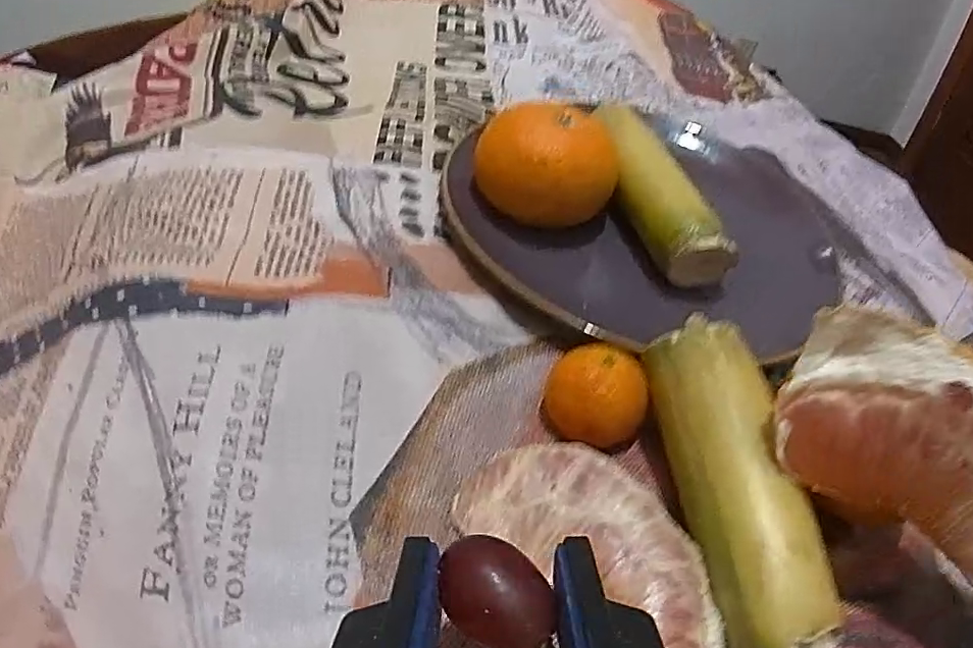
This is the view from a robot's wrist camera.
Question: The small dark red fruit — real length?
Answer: 2.6 centimetres.

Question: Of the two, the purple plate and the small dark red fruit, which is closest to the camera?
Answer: The small dark red fruit.

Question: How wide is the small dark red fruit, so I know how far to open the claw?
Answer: 1.8 centimetres.

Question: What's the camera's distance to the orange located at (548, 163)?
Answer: 24.2 centimetres.

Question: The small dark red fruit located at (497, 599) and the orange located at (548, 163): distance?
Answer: 18.9 centimetres.

